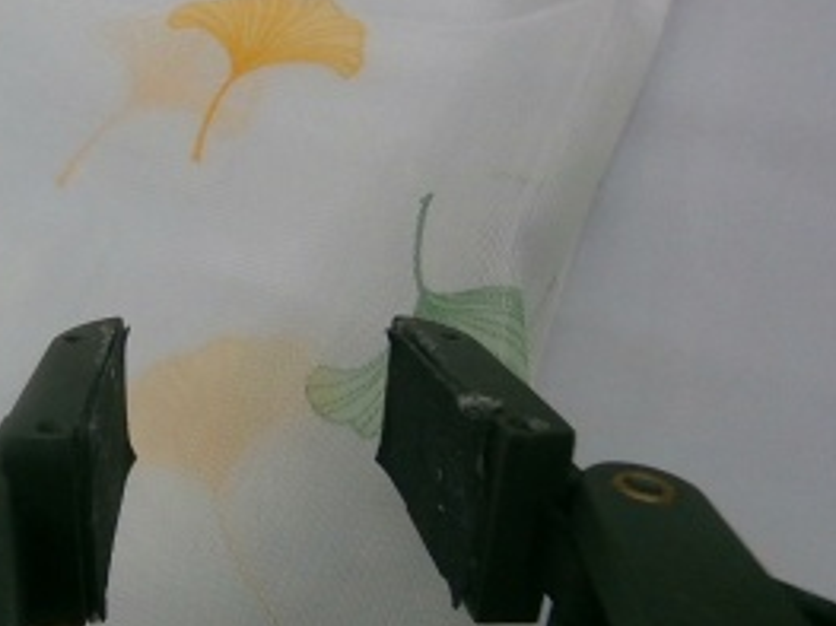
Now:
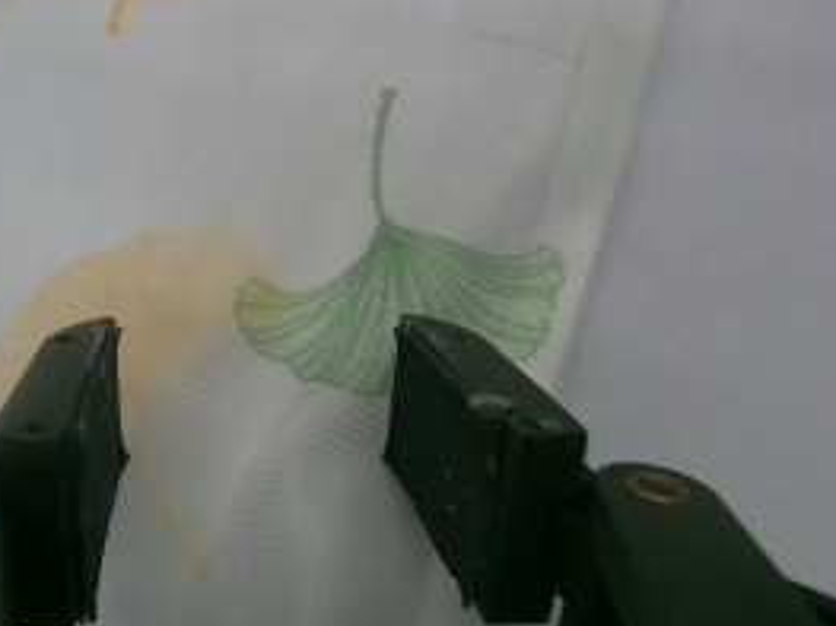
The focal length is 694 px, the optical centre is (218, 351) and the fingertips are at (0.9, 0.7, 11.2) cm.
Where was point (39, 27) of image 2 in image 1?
[131, 157]
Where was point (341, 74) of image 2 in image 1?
[385, 191]
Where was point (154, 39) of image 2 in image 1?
[229, 167]
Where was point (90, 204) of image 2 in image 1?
[178, 311]
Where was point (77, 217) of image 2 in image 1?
[167, 322]
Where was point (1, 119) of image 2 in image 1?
[101, 236]
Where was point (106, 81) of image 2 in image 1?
[190, 203]
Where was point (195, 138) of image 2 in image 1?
[265, 250]
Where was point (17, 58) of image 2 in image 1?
[113, 185]
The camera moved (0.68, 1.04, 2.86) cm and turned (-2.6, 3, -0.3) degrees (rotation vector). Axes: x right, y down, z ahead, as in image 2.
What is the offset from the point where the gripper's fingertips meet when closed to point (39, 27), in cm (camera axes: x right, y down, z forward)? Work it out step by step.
Match in image 1: (131, 157)
Lens distortion: small
Without the rotation = (131, 157) rotated by (2.6, -3, 0.3) degrees = (93, 120)
Parallax in y = 120 - 27 = 93 px
Pixels from centre = 120 - 351 = -231 px
Depth = (focal length · move down - pixels from centre · move ahead) / parallax = (694 · 1.04 - (-231) · 2.86) / 93 = (721.76 - (-660.66)) / 93 = 1382.42 / 93 = 14.9 cm
Right of the camera = (x - centre x) · depth / focal length = (39 - 218) · 14.9 / 694 = -3.8 cm
Down from the camera = (y - centre y) · depth / focal length = (27 - 351) · 14.9 / 694 = -7.0 cm
Offset = (right, down, depth) - fingertips = (-3.8, -7.0, 14.9) - (0.9, 0.7, 11.2) = (-4.7, -7.7, 3.7) cm
Between the fingers? no
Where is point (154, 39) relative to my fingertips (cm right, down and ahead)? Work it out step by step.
Match in image 1: (229, 167)
Lens distortion: small
Without the rotation = (229, 167) rotated by (2.6, -3, 0.3) degrees = (194, 133)
Parallax in y = 133 - 39 = 94 px
Pixels from centre = 133 - 351 = -218 px
Depth = (focal length · move down - pixels from centre · move ahead) / parallax = (694 · 1.04 - (-218) · 2.86) / 94 = (721.76 - (-623.48)) / 94 = 1345.24 / 94 = 14.3 cm
Right of the camera = (x - centre x) · depth / focal length = (154 - 218) · 14.3 / 694 = -1.3 cm
Down from the camera = (y - centre y) · depth / focal length = (39 - 351) · 14.3 / 694 = -6.4 cm
Offset = (right, down, depth) - fingertips = (-1.3, -6.4, 14.3) - (0.9, 0.7, 11.2) = (-2.2, -7.1, 3.1) cm
Between the fingers? no
